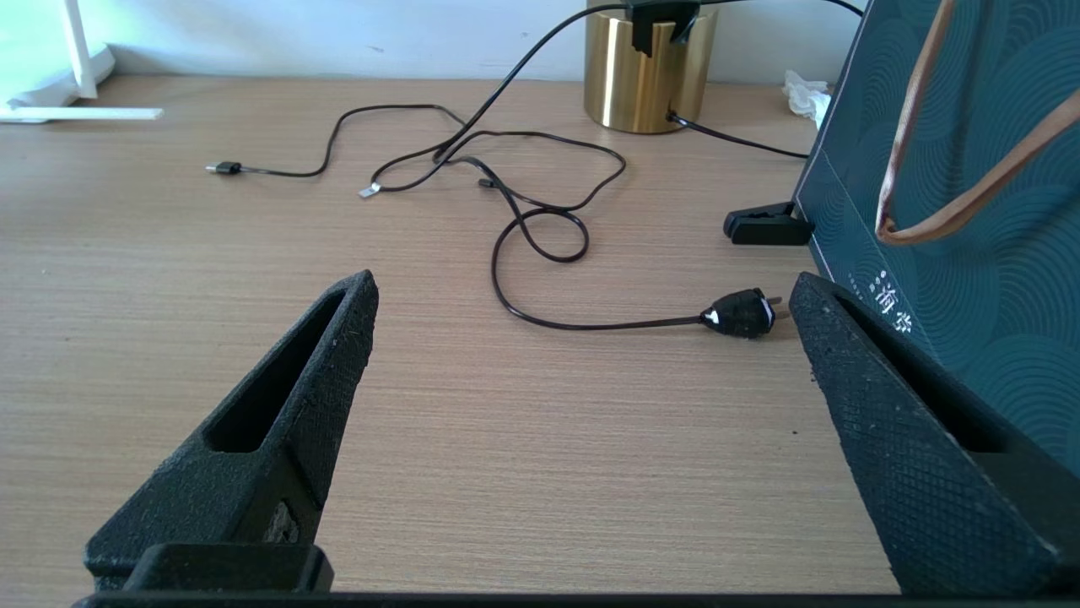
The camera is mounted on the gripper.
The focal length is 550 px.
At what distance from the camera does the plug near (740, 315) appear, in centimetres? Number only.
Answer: 34.5
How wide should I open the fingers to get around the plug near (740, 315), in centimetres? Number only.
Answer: 2.9
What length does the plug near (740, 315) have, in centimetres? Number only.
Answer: 4.8
